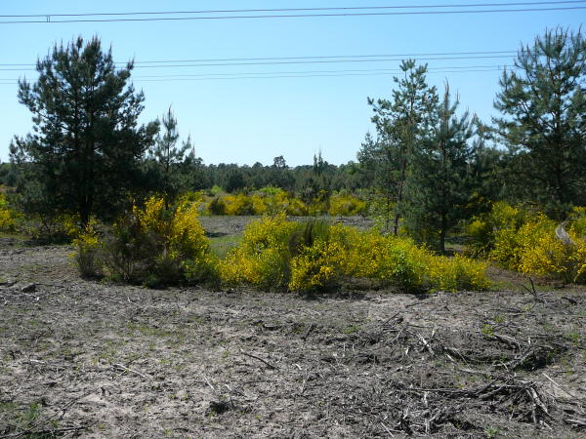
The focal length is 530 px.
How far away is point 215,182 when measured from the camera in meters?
64.5

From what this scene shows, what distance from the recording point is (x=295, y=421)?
4129 mm

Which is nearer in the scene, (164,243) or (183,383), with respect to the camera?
(183,383)

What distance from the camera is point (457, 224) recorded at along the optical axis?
1337 cm

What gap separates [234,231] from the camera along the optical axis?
19688 millimetres

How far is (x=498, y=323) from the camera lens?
21.5 ft

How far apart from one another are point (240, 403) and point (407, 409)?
1381 mm

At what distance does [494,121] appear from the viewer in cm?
1577

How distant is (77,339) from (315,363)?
2641 millimetres

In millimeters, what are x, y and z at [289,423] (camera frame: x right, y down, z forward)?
(-27, 1596, 4098)

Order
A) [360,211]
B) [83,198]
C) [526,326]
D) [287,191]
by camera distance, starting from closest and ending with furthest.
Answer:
1. [526,326]
2. [83,198]
3. [360,211]
4. [287,191]

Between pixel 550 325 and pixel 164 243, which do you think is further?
pixel 164 243

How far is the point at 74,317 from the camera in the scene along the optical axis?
22.1 feet

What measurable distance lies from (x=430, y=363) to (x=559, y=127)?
37.7ft

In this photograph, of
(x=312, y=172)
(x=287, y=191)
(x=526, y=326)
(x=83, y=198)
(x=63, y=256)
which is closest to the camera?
(x=526, y=326)

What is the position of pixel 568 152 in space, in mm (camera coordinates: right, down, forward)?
(7395, -1793, 14078)

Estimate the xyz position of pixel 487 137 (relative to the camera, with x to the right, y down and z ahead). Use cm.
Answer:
(599, -254, 1614)

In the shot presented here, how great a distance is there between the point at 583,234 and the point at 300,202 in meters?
21.0

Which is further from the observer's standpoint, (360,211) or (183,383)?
(360,211)

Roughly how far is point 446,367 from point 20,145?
15.6m

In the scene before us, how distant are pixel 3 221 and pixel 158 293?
1299 cm

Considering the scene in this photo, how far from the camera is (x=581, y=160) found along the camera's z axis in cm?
1408

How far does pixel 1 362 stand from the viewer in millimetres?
4988
